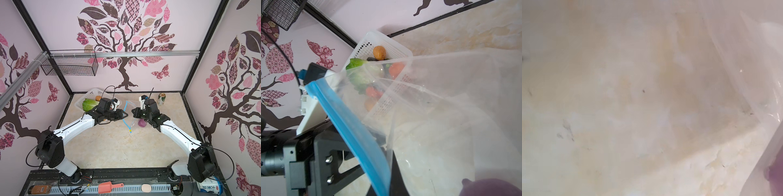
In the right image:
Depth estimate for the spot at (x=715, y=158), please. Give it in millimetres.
302 millimetres

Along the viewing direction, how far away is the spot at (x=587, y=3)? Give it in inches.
10.5 inches

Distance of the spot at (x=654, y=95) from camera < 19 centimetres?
no

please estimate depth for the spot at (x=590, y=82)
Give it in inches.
10.2 inches

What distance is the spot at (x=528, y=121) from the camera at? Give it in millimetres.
237 millimetres

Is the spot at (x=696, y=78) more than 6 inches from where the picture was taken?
yes

